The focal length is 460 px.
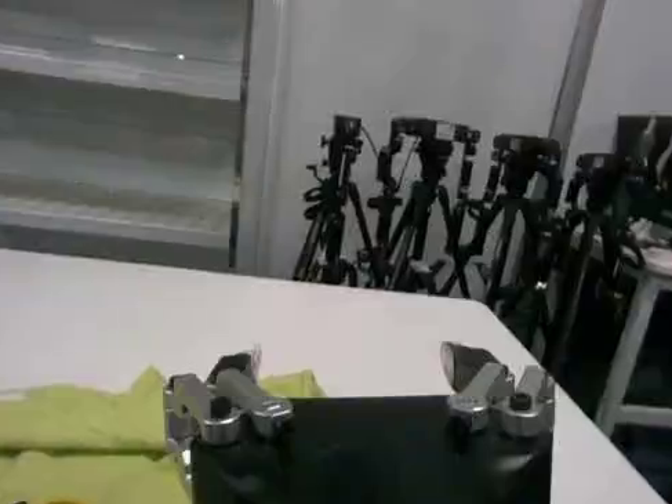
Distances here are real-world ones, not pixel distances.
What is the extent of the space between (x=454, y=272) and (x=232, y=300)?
3.387 feet

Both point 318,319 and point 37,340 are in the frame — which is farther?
point 318,319

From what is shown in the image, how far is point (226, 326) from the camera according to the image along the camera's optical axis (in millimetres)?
550

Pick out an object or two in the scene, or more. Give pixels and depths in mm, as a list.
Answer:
- shirt (36, 419): 342 mm

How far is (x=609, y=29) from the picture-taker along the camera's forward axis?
1.662 m

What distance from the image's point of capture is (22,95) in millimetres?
1423

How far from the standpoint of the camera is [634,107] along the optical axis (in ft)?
5.706

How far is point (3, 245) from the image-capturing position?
1.496m

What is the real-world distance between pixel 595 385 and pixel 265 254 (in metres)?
1.226

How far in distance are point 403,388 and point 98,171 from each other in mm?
1386

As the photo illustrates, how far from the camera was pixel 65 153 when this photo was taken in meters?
1.473

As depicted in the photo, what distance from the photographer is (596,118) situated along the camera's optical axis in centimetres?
174.3

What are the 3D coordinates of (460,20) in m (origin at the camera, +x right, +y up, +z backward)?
(0.445, 0.827, -1.633)

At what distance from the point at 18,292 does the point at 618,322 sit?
1.491m

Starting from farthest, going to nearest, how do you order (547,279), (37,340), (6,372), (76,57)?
(76,57) → (547,279) → (37,340) → (6,372)

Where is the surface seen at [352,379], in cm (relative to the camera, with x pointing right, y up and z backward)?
(1.7, -13.2, -47.2)

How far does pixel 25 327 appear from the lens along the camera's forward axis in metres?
0.488

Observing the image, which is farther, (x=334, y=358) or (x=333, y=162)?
(x=333, y=162)
